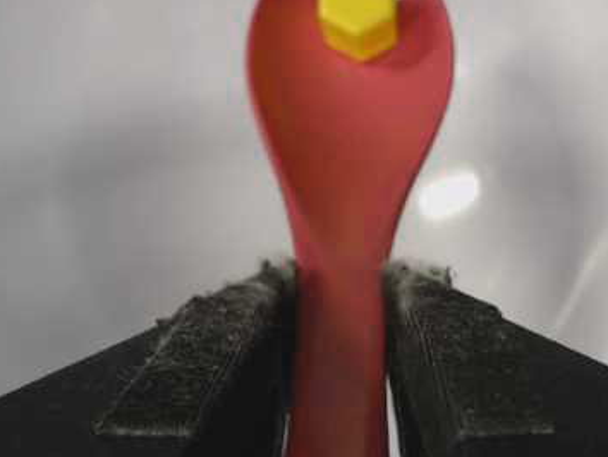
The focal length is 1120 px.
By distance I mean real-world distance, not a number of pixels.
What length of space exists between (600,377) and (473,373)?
0.012m

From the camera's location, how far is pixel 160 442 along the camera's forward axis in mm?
87

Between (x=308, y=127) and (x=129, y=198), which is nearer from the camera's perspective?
(x=308, y=127)

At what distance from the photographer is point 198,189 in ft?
0.898

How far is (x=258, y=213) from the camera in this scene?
274 millimetres

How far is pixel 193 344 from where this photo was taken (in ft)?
0.381

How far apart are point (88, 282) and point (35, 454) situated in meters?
0.173

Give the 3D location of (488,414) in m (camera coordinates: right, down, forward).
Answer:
(0.015, 0.016, 0.092)

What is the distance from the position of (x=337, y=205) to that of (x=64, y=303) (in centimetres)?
10.8

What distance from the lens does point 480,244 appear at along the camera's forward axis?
0.259 metres

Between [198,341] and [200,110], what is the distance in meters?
0.163

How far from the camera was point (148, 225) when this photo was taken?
26.8 centimetres

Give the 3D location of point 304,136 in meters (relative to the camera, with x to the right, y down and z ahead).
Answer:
(0.000, -0.014, 0.169)

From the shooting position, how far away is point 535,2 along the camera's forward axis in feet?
0.802

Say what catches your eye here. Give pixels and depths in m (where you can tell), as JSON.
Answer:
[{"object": "white bowl", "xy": [54, 191], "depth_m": 0.252}, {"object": "tiny yellow hexagonal prism block", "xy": [358, 6]}, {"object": "red-pink spoon", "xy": [347, 155], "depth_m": 0.167}]

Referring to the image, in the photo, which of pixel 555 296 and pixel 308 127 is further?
pixel 555 296

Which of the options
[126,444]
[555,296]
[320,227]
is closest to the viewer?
[126,444]

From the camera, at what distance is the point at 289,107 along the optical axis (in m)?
0.173
